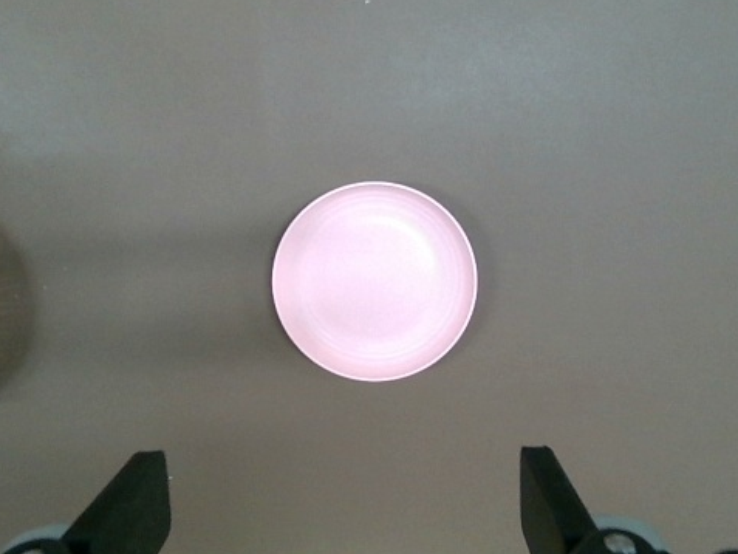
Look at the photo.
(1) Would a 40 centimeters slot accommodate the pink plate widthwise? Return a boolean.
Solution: True
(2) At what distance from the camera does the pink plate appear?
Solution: 58.9 centimeters
